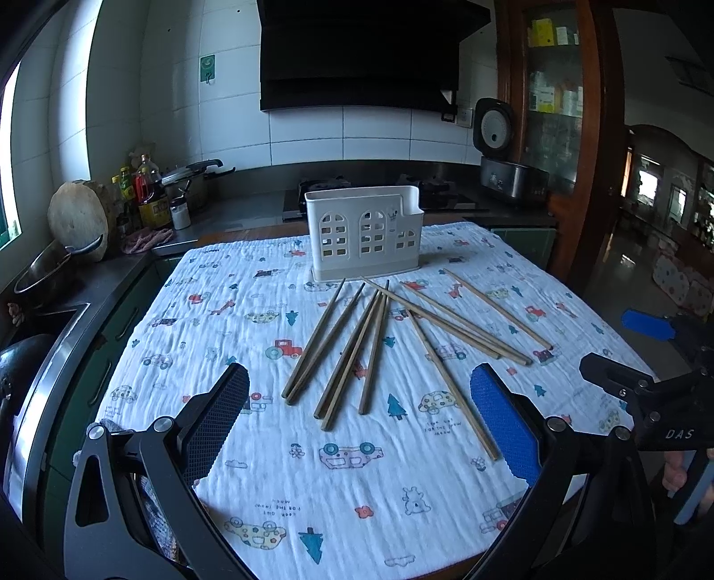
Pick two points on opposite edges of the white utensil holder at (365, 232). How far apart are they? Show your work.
Real size ≈ 18.9 cm
Edges: (310, 237), (422, 226)
Size in the image = √((422 − 310)² + (237 − 226)²) = 113 px
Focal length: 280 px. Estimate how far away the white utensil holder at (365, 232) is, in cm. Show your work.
Distance from the camera = focal length × real size / size in the image = 280 × 18.9 / 113 = 46.8 cm
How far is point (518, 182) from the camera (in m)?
0.94
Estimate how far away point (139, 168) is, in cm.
66.9
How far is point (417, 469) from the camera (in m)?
0.20
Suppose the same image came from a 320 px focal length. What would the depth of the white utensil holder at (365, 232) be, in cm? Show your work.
Distance from the camera = focal length × real size / size in the image = 320 × 18.9 / 113 = 53.5 cm
